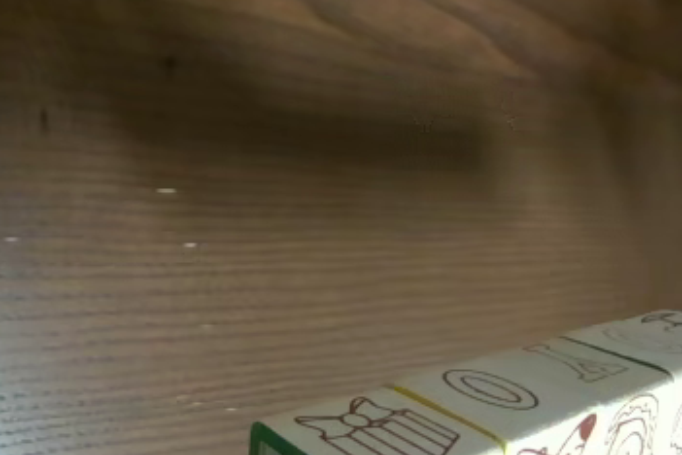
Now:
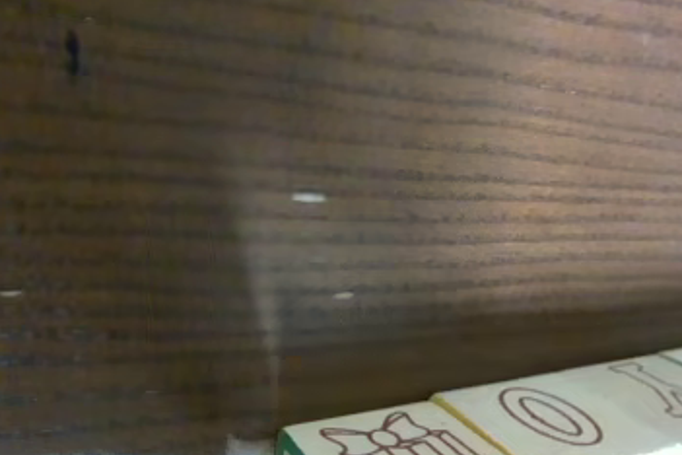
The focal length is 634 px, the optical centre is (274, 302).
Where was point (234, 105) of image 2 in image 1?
[124, 143]
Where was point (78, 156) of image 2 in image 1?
[46, 169]
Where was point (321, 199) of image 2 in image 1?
[173, 192]
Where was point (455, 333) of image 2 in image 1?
[258, 270]
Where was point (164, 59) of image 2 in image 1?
[88, 121]
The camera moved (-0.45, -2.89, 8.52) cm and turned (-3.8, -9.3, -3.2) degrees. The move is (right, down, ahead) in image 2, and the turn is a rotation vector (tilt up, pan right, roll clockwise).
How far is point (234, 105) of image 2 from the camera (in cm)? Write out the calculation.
Same point in image 1: (124, 143)
Lens distortion: small
With the camera's turn undone = (124, 143) rotated by (3.8, 9.3, 3.2) degrees = (238, 96)
Disparity in y = 96 - 105 = -9 px, too small to triangulate
Depth: about 8.7 cm
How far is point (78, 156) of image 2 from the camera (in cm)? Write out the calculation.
Same point in image 1: (46, 169)
Lens distortion: small
With the camera's turn undone = (46, 169) rotated by (3.8, 9.3, 3.2) degrees = (163, 122)
Disparity in x = 163 - 78 = 85 px
Pixels from centre = 163 - 274 = -111 px
Depth = (focal length * move right - pixels from centre * move ahead) / disparity = (634 * (-0.45) - (-111) * 8.52) / 85 = (-285.3 - (-945.72)) / 85 = 660.42 / 85 = 7.8 cm
